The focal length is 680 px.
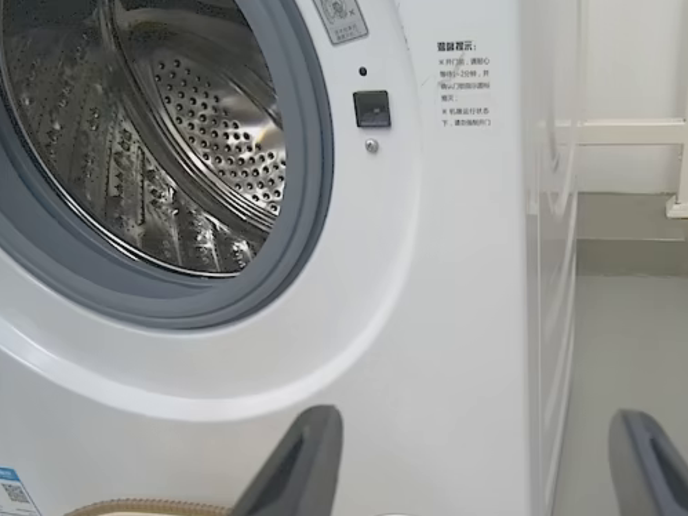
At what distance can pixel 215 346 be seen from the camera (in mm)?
554

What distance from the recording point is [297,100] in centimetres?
42.9

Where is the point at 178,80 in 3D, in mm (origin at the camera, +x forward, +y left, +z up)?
(788, 175, 189)

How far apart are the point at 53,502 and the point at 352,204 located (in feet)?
1.539

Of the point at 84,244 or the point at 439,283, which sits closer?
the point at 439,283

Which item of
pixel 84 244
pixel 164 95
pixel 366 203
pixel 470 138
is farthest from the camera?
pixel 164 95

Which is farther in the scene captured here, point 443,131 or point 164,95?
point 164,95

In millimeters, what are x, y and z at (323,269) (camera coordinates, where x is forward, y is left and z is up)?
(487, 14, -9)

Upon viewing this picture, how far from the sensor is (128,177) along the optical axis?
2.291 feet

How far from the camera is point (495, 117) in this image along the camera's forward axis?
377 millimetres

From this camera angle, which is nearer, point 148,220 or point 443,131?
point 443,131

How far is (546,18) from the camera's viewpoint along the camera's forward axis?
0.434 meters

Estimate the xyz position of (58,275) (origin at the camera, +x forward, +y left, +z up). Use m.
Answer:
(0.579, 0.223, -0.015)

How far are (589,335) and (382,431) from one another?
57.9 centimetres

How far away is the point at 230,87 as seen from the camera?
2.523ft

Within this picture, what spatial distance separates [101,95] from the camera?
2.357 feet

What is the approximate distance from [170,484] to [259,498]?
58.6 centimetres

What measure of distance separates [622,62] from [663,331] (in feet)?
1.550

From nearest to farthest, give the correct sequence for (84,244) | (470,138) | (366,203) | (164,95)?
(470,138), (366,203), (84,244), (164,95)

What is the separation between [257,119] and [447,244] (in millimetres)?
413

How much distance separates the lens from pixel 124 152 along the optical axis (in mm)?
713

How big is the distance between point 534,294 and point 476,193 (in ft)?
0.288

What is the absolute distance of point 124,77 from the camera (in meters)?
0.758
